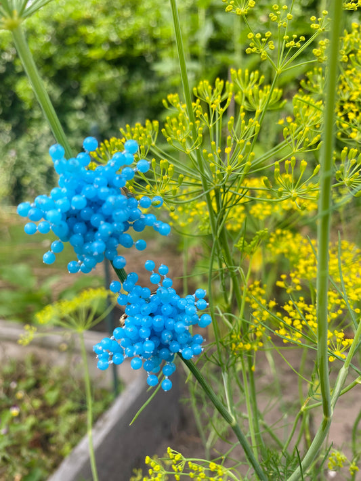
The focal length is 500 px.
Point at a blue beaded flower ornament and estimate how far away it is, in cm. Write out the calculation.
Pixel: (92, 208)
Opposite edges: (43, 256), (147, 168)
Apparent span = sqrt((147 - 43)^2 + (256 - 168)^2) = 136 px
True span ≈ 5.7 cm
Distance from the camera = focal length * true span / apparent span = 500 * 5.7 / 136 = 21.0 cm
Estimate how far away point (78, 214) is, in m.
0.21
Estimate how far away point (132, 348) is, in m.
0.22
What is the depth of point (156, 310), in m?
0.23
